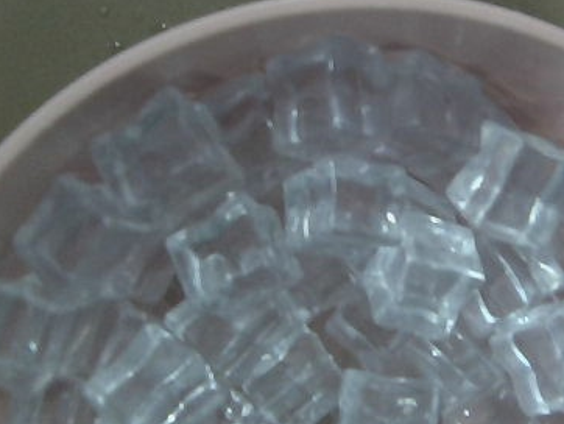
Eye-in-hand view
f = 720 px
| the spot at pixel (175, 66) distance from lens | 14.3 cm |
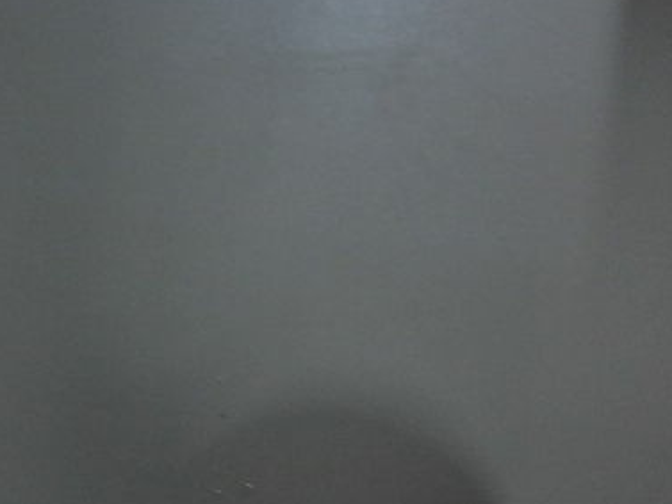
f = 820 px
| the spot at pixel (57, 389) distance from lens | 41.0 cm |
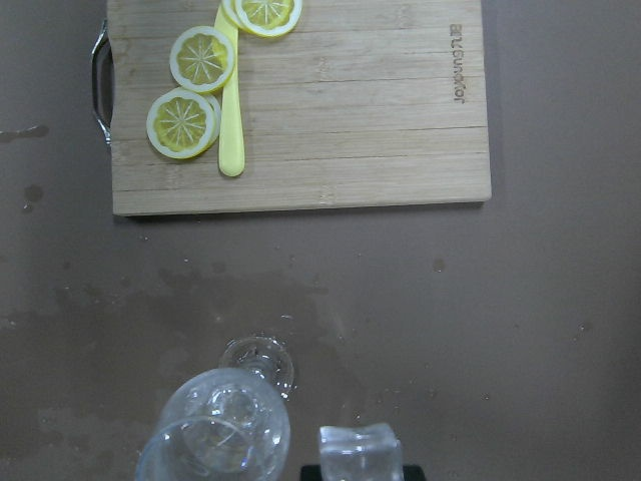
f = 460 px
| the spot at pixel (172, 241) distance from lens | 41.7 cm |
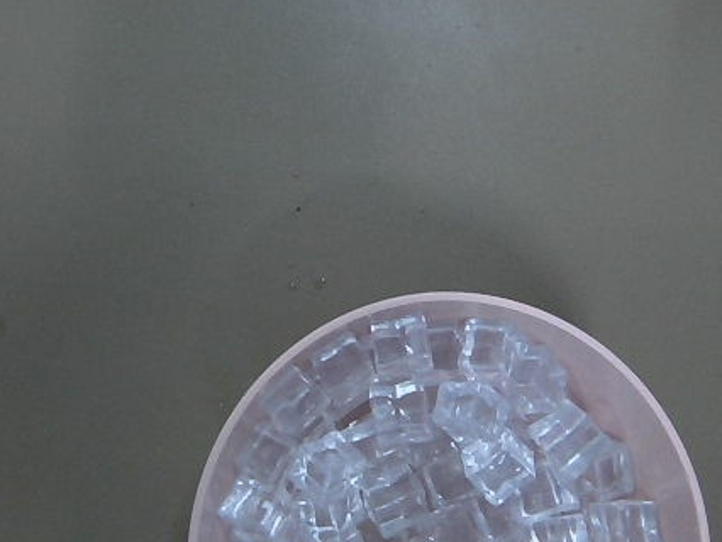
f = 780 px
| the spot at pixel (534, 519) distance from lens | 34.4 cm |
